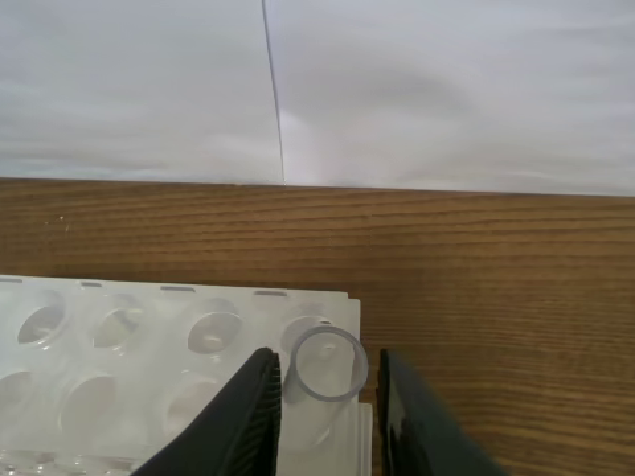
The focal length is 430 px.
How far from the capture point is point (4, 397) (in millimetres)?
127

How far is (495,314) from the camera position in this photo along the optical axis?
0.239 meters

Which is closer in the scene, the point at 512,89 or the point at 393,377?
the point at 393,377

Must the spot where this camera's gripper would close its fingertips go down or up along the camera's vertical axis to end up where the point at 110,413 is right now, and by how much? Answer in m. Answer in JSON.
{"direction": "down", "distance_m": 0.019}

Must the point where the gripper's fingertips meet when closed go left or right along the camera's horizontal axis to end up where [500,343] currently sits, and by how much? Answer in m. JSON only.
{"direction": "right", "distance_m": 0.095}

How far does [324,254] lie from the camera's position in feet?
0.882

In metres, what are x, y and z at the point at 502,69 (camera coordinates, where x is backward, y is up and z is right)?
(-0.230, 0.091, 0.099)

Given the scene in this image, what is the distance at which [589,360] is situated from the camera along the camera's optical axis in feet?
0.722

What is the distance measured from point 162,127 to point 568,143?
0.253 metres

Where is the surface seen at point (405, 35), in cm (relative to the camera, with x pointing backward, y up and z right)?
(-22.0, 10.4, 4.5)

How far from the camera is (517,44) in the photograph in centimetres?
21.9

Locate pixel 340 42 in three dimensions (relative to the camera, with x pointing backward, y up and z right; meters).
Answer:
(-0.225, 0.101, 0.012)

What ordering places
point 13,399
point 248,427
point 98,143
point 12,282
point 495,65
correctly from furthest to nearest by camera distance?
point 98,143, point 495,65, point 12,282, point 13,399, point 248,427

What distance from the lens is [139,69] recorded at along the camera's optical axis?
9.66 inches

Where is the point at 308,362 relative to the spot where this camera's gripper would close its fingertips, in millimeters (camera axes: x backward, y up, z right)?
(-30, -6, -5)

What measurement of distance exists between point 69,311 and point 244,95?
0.520 ft

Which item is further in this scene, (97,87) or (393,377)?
(97,87)

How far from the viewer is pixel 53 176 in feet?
1.049

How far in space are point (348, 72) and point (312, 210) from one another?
0.093 m

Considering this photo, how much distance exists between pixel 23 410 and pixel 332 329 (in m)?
0.092

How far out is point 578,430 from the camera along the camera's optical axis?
19.9 cm

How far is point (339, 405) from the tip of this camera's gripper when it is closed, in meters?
0.028

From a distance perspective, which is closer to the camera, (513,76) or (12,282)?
(12,282)

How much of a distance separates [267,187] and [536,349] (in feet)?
0.642

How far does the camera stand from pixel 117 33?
230mm

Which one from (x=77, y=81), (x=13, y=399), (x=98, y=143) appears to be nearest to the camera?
(x=13, y=399)

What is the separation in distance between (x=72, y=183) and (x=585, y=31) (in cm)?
33.5
